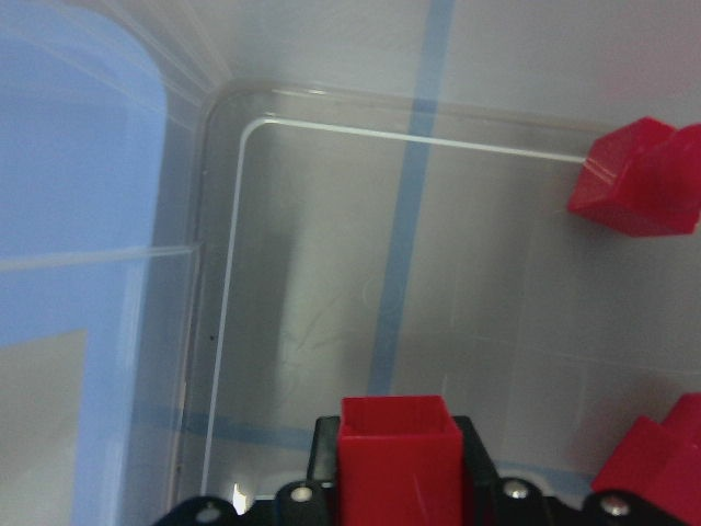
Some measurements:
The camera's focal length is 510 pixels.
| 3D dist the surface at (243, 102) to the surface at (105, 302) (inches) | 3.9 |
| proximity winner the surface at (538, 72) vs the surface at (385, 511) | surface at (385, 511) |
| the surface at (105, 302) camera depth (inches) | 6.5 |
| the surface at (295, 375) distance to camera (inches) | 8.5 |
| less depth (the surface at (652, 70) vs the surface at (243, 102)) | surface at (652, 70) |
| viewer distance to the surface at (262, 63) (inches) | 7.8 |
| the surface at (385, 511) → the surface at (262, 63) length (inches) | 6.4 |
